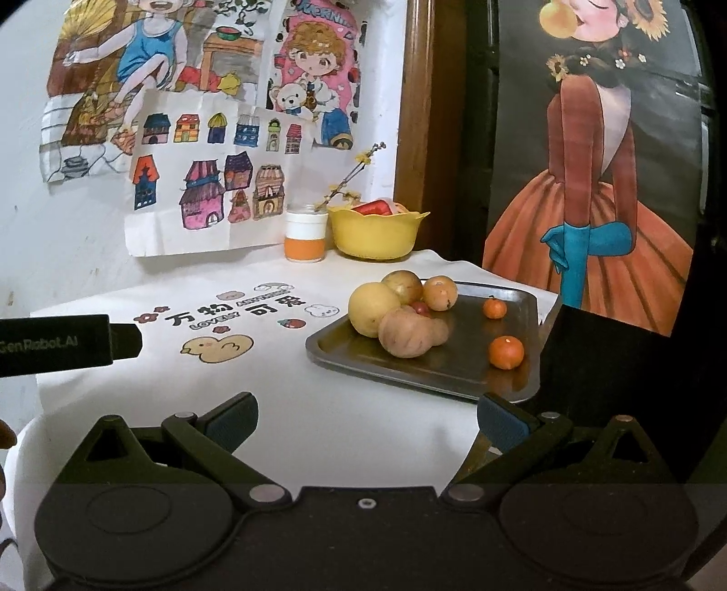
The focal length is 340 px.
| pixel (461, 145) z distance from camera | 0.841 metres |
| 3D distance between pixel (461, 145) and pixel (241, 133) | 0.614 metres |
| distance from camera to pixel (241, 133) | 0.485 metres |
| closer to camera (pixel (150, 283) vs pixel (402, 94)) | pixel (150, 283) |
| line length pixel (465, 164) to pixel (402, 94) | 0.277 metres |
